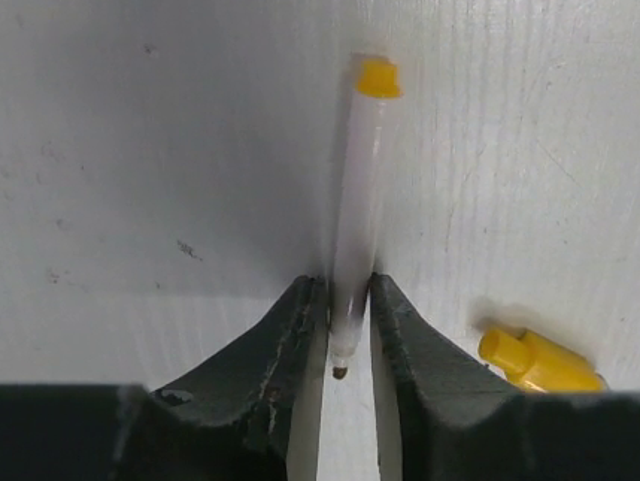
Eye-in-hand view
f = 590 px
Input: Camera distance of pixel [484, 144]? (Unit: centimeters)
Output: 13.1
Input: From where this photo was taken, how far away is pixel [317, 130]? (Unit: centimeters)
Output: 12.9
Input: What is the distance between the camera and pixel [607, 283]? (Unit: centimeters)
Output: 15.2
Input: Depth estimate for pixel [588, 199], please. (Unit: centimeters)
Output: 13.9
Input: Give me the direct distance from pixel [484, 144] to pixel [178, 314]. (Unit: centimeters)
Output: 8.9
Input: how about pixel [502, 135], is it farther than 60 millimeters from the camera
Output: Yes.
